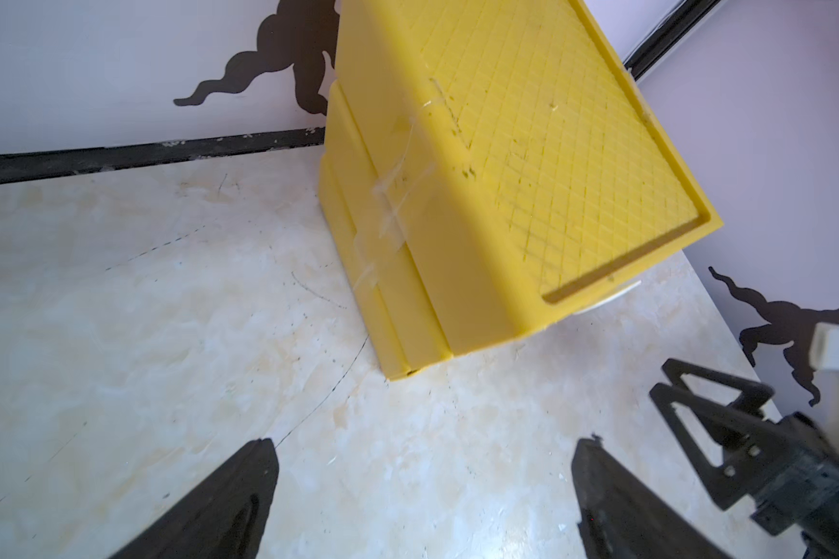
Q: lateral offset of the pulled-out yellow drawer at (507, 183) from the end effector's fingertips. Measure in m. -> Close to 0.044 metres right.
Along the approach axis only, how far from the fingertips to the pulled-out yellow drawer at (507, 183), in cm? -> Close to 9.5 centimetres.
